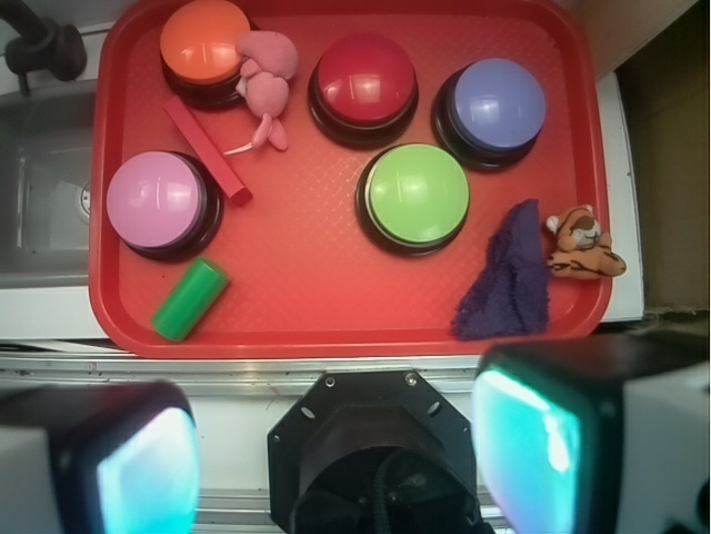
Operator: For someone standing behind the camera and looking the same way, is the tiger toy to their left or right?
Robot: Right.
Operator: Which way should a wrist camera swing, left or right, to re-center its view from the small dark green cylinder at [191, 298] to the tiger toy?
Robot: Right.
Operator: Split the photo with one vertical cut so the green button at [419, 195] and the pink plush land in different parts: is the green button at [419, 195] in the left or right part?
Robot: Right.
Operator: Facing the camera, which way do I nudge the small dark green cylinder at [191, 298] so it gets nearer the green button at [419, 195], my left or right?
Robot: Left.
